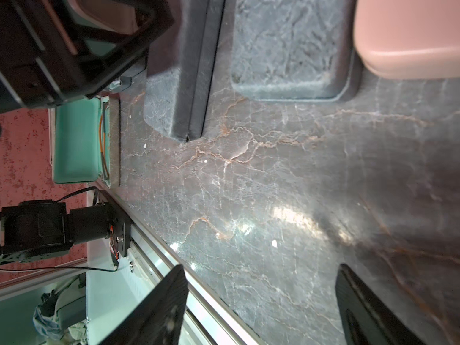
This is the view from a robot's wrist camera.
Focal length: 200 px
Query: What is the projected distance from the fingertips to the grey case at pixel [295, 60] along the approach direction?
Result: Roughly 4.1 centimetres ahead of the tips.
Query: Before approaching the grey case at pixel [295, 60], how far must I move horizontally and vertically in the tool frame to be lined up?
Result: The gripper should go 1.6 centimetres right and 8.7 centimetres up.
